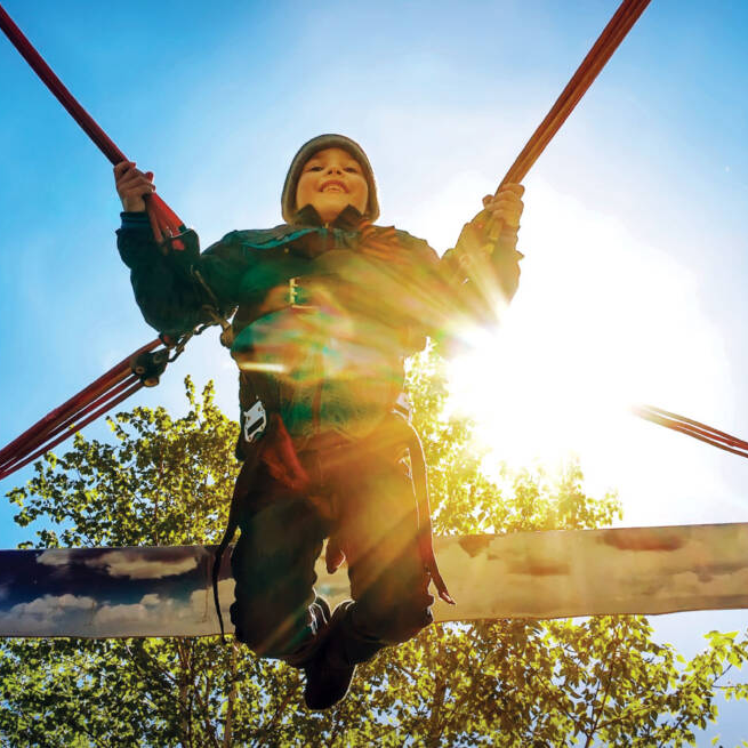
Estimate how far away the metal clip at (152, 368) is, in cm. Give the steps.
Endpoints: (130, 366), (167, 366)
Real span: about 17.7 cm
Span in the image = 167 - 130 = 37 px
Focal length: about 650 px
Distance from the camera = focal length * real span / span in the image = 650 * 17.7 / 37 = 310.9 cm
